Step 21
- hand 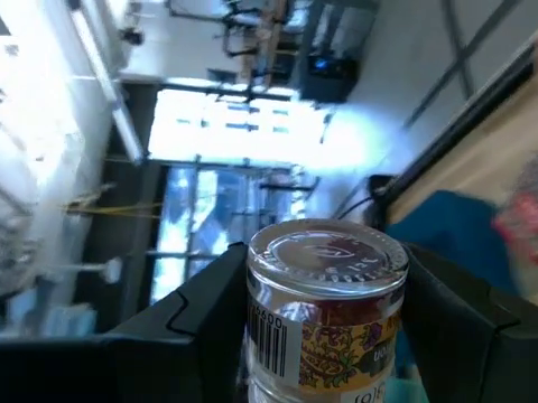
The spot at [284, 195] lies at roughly 5.0 m from the camera.
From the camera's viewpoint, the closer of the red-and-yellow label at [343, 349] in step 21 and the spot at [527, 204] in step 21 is the red-and-yellow label at [343, 349] in step 21.
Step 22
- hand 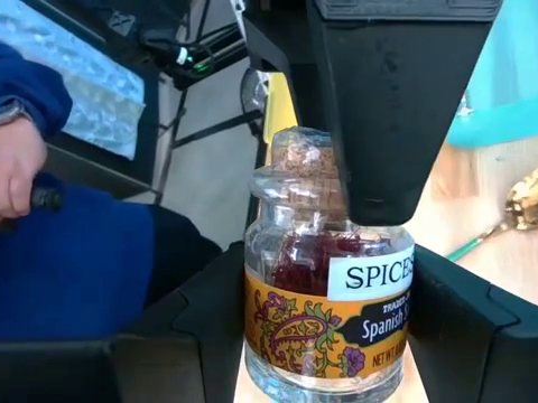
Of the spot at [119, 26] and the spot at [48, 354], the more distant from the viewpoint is the spot at [119, 26].
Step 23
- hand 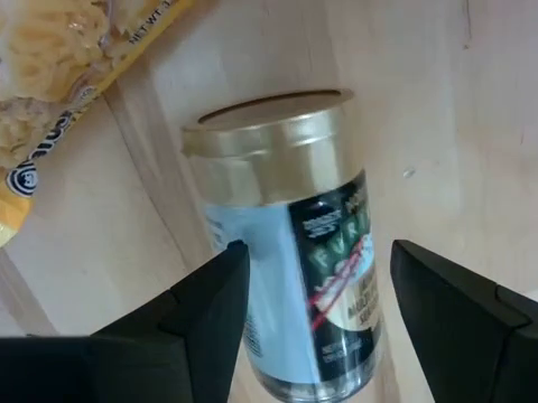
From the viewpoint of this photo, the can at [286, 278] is 0.1 m away.
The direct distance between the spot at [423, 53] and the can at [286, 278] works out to 0.1 m.
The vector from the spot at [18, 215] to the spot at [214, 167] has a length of 0.1 m.
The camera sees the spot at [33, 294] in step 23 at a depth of 0.2 m.
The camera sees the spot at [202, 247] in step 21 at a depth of 4.8 m.
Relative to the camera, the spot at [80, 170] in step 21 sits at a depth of 4.4 m.
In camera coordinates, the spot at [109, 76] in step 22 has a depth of 2.5 m.
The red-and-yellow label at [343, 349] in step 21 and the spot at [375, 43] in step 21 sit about 3.4 m from each other.
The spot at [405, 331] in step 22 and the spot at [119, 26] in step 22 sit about 0.8 m from each other.
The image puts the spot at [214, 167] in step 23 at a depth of 0.1 m.
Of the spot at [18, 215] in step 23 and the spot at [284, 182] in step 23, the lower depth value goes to the spot at [284, 182] in step 23.
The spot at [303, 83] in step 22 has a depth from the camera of 0.1 m.
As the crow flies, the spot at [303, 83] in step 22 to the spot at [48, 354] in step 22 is 0.1 m.
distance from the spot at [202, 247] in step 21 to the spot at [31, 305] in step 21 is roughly 1.9 m
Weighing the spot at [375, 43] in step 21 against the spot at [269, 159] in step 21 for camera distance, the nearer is the spot at [375, 43] in step 21.
